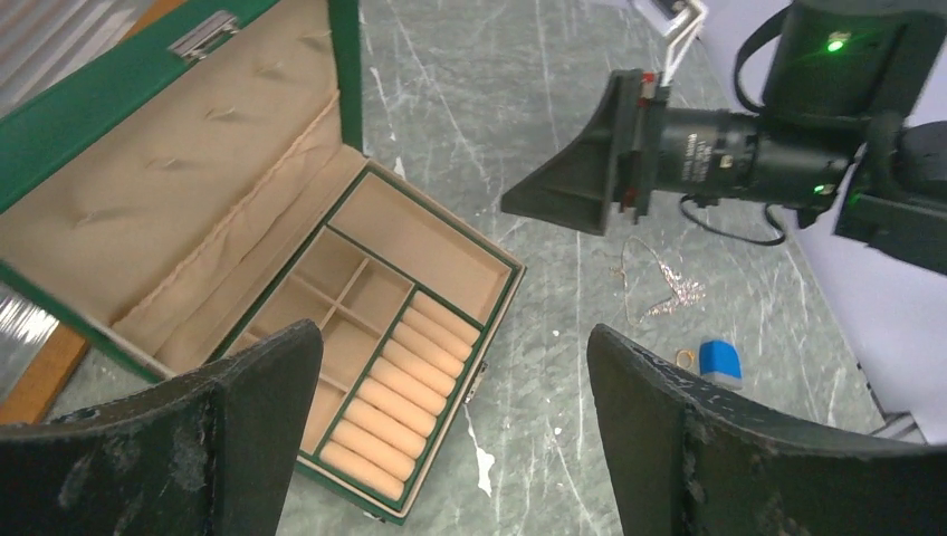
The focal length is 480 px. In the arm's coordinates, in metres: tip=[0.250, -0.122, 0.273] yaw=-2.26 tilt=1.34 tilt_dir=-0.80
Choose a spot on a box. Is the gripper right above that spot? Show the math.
Box: pixel (208, 223)
Going straight down, the gripper lands at: (334, 415)
Error right in the image ≈ -0.095 m
Error up in the image ≈ 0.095 m
Image right, in the arm's axes = (cos(yaw), sin(yaw)) = (cos(-2.26), sin(-2.26)) = (-0.636, -0.772)
Image up, in the arm's axes = (-sin(yaw), cos(yaw)) = (0.772, -0.636)
Move = error right × image right + error up × image up = -0.095 × (-0.636, -0.772) + 0.095 × (0.772, -0.636) = (0.134, 0.013) m
Goal = tip + move = (0.250, -0.122) + (0.134, 0.013) = (0.384, -0.109) m
Length of the move = √(0.134² + 0.013²) = 0.135 m
Lined up (within 0.02 m)? 0.135 ≥ 0.02, so no
